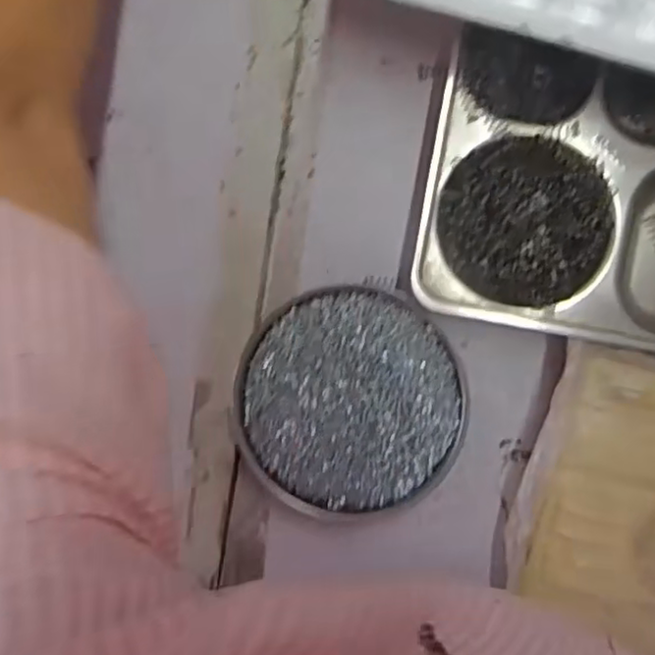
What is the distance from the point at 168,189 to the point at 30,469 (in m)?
0.25

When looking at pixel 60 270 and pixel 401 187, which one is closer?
pixel 60 270

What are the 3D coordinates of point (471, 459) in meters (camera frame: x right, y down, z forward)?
(0.090, 0.081, 0.417)

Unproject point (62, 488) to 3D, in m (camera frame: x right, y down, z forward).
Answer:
(-0.077, 0.047, 0.207)

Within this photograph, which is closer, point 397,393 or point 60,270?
point 60,270

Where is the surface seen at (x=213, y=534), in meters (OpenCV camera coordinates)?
(-0.069, 0.126, 0.428)

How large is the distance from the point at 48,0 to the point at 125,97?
5.98 inches

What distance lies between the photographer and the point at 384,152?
41.4cm

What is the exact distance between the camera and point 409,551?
0.43 meters

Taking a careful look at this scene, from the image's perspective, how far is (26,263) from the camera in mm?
224

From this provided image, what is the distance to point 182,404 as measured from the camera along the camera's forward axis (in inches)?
16.76

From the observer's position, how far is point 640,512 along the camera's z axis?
1.263 feet

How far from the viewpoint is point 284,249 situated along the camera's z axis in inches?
16.56

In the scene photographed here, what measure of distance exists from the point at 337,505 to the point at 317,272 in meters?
0.14

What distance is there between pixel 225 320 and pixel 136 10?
0.20 m

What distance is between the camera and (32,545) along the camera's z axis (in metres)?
0.19

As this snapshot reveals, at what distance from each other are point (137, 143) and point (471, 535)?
12.53 inches

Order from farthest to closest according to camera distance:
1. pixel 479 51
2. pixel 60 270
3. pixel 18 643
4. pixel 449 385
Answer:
pixel 449 385, pixel 479 51, pixel 60 270, pixel 18 643

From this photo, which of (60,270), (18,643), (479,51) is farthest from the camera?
(479,51)

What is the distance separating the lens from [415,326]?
0.40 meters

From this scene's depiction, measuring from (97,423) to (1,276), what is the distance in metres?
0.06

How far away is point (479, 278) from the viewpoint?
380 mm
